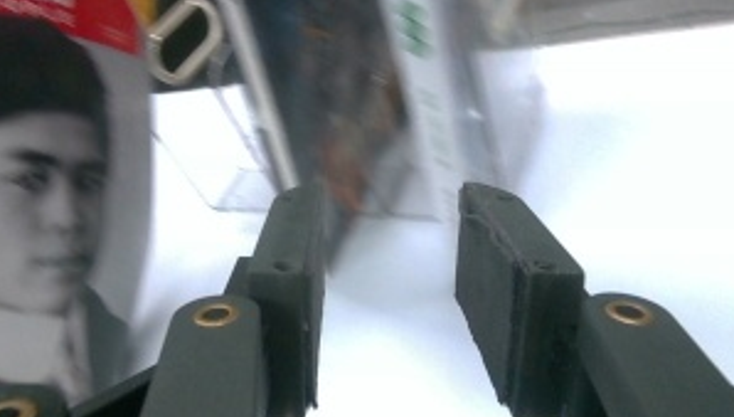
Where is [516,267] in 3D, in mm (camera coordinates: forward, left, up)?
(77, -21, -8)

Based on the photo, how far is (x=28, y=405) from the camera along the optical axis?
56 mm

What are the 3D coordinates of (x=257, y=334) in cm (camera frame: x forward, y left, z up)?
(6.6, 1.4, -1.5)

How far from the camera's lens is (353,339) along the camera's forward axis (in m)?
0.29

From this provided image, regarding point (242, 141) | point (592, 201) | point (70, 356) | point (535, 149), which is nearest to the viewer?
point (70, 356)

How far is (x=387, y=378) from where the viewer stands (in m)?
0.27

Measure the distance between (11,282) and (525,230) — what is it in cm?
23.3

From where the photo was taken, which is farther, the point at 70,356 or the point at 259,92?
the point at 70,356

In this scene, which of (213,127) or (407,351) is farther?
(213,127)

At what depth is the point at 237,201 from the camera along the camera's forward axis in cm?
41.5

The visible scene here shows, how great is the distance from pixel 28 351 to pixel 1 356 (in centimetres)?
1.2

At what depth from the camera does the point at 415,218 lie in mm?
342

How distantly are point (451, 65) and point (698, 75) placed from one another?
0.776 feet

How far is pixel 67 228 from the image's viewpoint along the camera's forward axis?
0.802 ft

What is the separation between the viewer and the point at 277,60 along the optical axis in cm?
22.9

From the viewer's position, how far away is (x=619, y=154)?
323mm

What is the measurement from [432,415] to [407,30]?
0.17 m

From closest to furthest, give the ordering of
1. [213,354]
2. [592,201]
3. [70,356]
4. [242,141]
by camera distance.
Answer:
[213,354], [70,356], [592,201], [242,141]

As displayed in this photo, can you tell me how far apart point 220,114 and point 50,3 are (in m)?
0.31

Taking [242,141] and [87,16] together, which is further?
[242,141]

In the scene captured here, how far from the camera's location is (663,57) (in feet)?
1.21

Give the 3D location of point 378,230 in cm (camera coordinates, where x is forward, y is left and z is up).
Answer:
(34.6, -0.7, -1.4)

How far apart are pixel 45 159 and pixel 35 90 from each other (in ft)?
0.10
